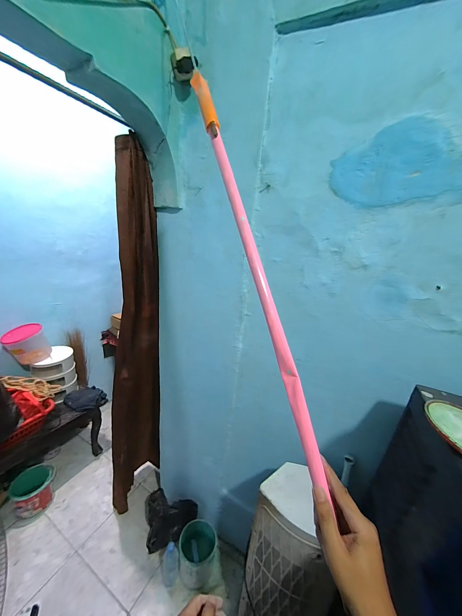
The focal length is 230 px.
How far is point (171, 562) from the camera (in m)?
1.006
